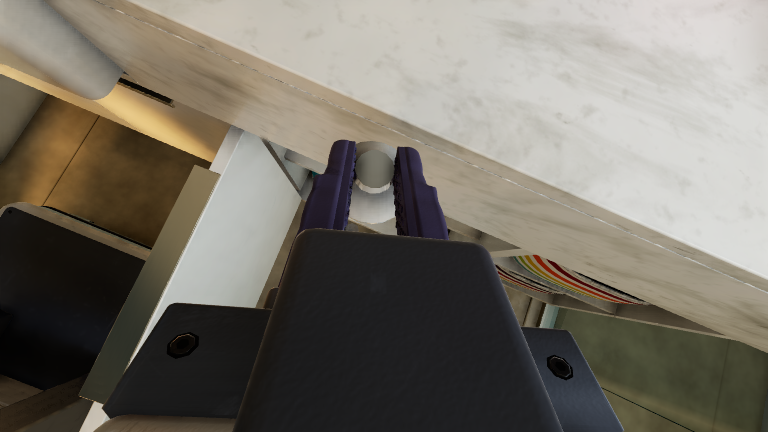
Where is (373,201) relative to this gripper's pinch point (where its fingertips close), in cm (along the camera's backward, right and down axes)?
(-0.6, -0.1, 2.2)

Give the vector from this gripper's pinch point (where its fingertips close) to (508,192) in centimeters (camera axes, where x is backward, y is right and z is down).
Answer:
(-8.2, 10.0, 1.1)

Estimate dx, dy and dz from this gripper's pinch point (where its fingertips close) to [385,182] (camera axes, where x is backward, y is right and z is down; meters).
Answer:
(0.011, 0.005, 0.013)

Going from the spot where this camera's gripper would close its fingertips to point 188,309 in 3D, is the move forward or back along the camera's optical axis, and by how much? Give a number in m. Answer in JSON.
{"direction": "back", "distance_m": 0.105}

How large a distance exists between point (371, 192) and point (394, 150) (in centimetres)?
3.5

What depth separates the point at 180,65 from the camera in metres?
0.27

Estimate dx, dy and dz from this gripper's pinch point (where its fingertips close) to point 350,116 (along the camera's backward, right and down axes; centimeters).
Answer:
(-6.5, -1.9, -4.1)

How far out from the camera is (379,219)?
0.569 ft

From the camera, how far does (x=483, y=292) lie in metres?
0.04

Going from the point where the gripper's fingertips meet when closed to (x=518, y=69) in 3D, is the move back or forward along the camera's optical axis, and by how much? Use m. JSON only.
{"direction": "forward", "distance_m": 0.055}

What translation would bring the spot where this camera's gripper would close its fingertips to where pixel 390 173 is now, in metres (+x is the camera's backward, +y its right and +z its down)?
(0.010, 0.008, 0.009)

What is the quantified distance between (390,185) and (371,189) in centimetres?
2.1

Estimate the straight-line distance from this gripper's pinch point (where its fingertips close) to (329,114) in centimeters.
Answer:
9.6

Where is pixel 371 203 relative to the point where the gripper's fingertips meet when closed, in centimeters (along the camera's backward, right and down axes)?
(-0.6, -0.2, 2.3)

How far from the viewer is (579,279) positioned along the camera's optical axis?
1.675 feet

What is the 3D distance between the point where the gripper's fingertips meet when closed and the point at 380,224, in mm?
687

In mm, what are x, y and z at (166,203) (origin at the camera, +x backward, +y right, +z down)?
(-972, -649, -37)

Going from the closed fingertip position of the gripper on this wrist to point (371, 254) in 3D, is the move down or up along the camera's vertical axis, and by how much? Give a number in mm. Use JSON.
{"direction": "down", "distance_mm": 35}

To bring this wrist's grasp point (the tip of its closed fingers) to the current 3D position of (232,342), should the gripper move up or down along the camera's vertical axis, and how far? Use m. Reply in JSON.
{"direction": "down", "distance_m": 0.051}

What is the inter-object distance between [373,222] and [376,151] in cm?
3.8
